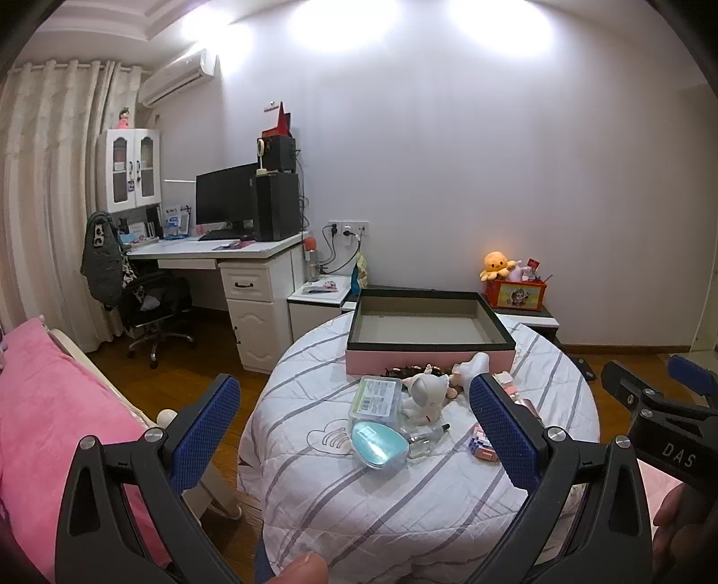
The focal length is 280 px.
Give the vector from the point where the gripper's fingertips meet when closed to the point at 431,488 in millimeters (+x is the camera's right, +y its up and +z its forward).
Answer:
(84, -169, 103)

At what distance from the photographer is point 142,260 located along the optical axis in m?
1.517

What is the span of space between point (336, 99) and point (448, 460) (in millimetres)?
1764

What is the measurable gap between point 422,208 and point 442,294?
1.026 m

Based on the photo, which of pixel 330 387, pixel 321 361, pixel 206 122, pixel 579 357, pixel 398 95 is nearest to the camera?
pixel 330 387

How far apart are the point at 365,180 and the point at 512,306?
1.095m

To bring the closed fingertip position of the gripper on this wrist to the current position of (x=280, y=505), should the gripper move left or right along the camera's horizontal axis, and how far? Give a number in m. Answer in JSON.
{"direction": "left", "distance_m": 0.085}

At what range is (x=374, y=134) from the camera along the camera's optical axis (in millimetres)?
1398

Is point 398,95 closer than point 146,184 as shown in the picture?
Yes

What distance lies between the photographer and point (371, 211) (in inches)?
61.83

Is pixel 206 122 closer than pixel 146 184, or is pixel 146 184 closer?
pixel 206 122

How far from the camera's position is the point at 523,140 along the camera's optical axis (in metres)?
1.185

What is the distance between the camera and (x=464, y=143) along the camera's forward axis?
129.3 centimetres

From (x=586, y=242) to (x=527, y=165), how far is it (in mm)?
638

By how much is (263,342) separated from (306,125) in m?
1.311

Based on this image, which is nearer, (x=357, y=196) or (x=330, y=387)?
(x=330, y=387)

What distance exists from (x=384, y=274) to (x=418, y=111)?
1011 millimetres

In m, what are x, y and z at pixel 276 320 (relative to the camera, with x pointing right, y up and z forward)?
(-0.386, -0.126, 1.370)

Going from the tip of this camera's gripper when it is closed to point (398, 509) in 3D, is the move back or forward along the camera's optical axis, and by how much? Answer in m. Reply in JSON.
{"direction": "forward", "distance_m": 0.083}

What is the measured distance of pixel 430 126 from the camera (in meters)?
1.305

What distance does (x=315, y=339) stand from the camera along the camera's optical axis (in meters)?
0.536

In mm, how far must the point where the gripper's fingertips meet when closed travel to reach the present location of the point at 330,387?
291

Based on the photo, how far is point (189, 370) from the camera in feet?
4.879

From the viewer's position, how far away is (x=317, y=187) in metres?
1.589

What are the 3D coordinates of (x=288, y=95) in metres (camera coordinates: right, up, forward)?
(-0.409, 1.281, 1.404)

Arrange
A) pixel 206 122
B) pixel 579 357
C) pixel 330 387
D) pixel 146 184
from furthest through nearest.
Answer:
pixel 146 184
pixel 206 122
pixel 579 357
pixel 330 387

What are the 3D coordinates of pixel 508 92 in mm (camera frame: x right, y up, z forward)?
(913, 1189, 1093)
